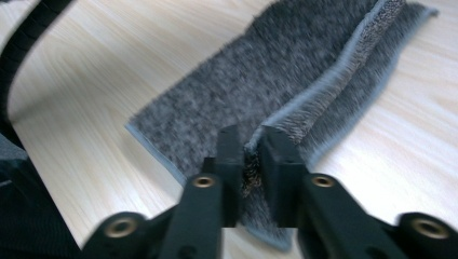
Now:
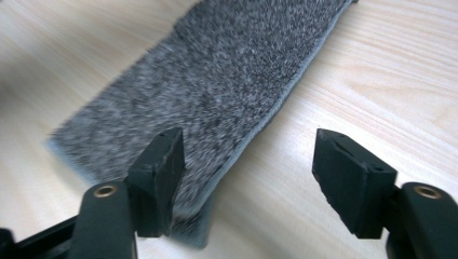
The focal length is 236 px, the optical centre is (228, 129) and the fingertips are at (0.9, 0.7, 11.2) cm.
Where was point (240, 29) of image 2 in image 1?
[318, 33]
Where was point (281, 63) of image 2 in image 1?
[361, 70]
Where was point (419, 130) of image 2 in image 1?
out of view
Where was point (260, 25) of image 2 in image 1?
[339, 30]
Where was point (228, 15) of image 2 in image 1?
[306, 17]
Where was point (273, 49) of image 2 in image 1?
[351, 56]
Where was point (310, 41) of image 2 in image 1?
[390, 51]
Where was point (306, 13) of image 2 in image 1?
[383, 21]
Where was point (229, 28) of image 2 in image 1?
[306, 31]
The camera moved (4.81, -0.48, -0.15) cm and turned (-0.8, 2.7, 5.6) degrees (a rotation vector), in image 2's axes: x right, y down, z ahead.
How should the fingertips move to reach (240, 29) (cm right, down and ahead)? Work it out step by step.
Match in image 1: (318, 33)
Lens distortion: small
With the camera's turn undone = (318, 33) rotated by (0.8, -2.7, -5.6) degrees = (296, 23)
Shift in x = 296 - 240 = 56 px
Pixels from centre = 296 - 228 = 68 px
Depth = (focal length * move right - pixels from centre * move ahead) / shift = (236 * 4.81 - 68 * (-0.15)) / 56 = (1135.16 - (-10.2)) / 56 = 1145.36 / 56 = 20.5 cm
Right of the camera = (x - centre x) * depth / focal length = (240 - 228) * 20.5 / 236 = 1.0 cm
Down from the camera = (y - centre y) * depth / focal length = (29 - 129) * 20.5 / 236 = -8.7 cm
Offset = (right, down, depth) - fingertips = (1.0, -8.7, 20.5) - (0.9, 0.7, 11.2) = (0.1, -9.4, 9.3) cm
Between the fingers? no
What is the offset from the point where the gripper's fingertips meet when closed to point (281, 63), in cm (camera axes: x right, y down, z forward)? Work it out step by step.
Match in image 1: (361, 70)
Lens distortion: small
With the camera's turn undone = (361, 70) rotated by (0.8, -2.7, -5.6) degrees = (341, 56)
Shift in x = 341 - 281 = 60 px
Pixels from centre = 341 - 228 = 113 px
Depth = (focal length * move right - pixels from centre * move ahead) / shift = (236 * 4.81 - 113 * (-0.15)) / 60 = (1135.16 - (-16.95)) / 60 = 1152.11 / 60 = 19.2 cm
Right of the camera = (x - centre x) * depth / focal length = (281 - 228) * 19.2 / 236 = 4.3 cm
Down from the camera = (y - centre y) * depth / focal length = (63 - 129) * 19.2 / 236 = -5.4 cm
Offset = (right, down, depth) - fingertips = (4.3, -5.4, 19.2) - (0.9, 0.7, 11.2) = (3.4, -6.1, 8.0) cm
Between the fingers? no
